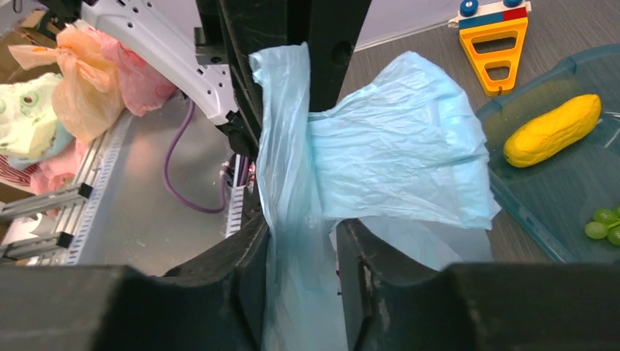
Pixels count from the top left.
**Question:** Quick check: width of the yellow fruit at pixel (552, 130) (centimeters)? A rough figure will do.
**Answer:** around 5 centimeters

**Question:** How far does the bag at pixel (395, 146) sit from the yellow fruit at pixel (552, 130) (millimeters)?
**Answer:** around 386 millimeters

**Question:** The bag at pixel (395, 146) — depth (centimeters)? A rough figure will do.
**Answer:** around 10 centimeters

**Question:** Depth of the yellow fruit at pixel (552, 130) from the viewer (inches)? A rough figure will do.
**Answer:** around 15 inches

